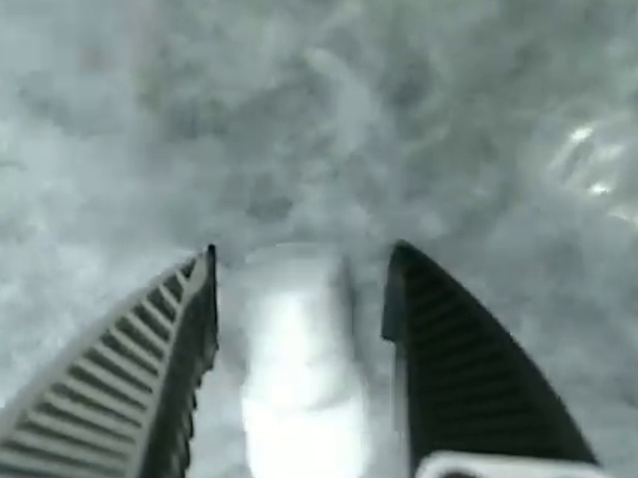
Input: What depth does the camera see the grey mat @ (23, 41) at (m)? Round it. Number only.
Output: 0.12
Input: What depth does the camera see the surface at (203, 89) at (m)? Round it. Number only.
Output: 0.12
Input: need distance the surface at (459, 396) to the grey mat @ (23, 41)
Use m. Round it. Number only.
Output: 0.09
